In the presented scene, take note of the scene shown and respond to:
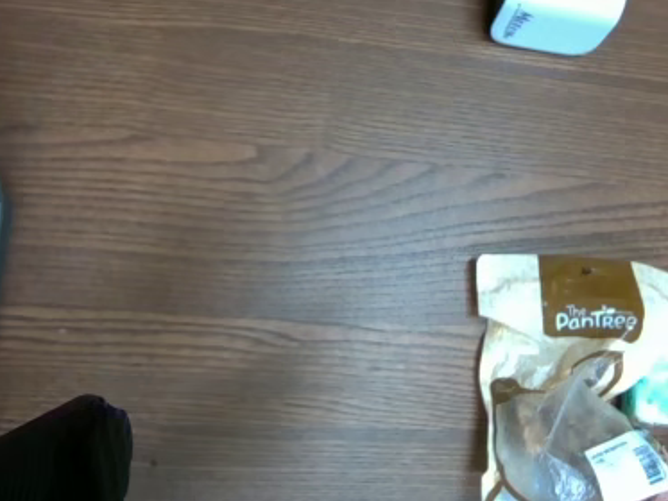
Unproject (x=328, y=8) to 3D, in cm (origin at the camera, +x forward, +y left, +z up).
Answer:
(44.4, 0.4, 18.7)

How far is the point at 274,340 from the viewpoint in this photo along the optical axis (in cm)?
41.3

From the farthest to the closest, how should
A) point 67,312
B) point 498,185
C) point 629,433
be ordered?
point 498,185 → point 67,312 → point 629,433

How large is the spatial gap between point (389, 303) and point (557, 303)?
0.387 feet

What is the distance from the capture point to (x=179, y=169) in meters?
0.422

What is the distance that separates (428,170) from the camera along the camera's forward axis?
434 mm

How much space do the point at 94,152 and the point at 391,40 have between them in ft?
0.760

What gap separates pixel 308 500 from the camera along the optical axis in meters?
0.403

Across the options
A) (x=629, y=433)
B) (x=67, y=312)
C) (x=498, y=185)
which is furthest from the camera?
(x=498, y=185)

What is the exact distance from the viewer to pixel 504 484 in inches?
14.74

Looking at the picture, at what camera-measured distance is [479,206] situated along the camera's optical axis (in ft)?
1.423

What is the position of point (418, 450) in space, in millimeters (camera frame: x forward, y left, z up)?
(411, -60, -140)

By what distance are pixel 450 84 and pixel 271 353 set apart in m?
0.243

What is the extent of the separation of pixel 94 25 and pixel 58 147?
0.092 meters

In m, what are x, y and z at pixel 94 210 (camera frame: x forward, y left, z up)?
(0.414, 0.162, 0.028)

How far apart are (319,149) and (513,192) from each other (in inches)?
5.97

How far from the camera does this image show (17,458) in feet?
0.255

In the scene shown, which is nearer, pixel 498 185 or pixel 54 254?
pixel 54 254

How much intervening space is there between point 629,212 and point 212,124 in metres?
0.329

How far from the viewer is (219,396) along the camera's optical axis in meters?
0.406

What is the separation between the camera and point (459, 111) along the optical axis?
0.441m

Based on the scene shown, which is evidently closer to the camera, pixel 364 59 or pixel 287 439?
pixel 287 439

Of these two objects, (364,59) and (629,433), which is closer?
(629,433)
